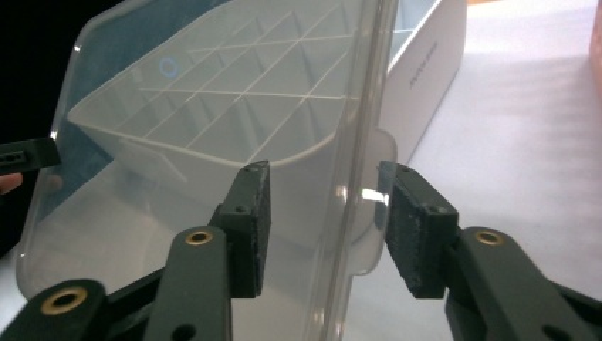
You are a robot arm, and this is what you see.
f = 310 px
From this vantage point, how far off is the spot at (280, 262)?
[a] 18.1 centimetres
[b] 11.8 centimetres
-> [a]
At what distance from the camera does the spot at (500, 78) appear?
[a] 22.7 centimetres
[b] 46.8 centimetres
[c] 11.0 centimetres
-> [a]
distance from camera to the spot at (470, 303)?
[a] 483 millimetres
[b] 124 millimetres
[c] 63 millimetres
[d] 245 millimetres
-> [c]
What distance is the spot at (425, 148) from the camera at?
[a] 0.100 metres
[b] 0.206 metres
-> [b]
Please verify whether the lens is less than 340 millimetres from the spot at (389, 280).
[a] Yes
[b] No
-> [a]
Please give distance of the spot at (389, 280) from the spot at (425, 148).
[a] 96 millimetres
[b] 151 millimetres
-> [a]
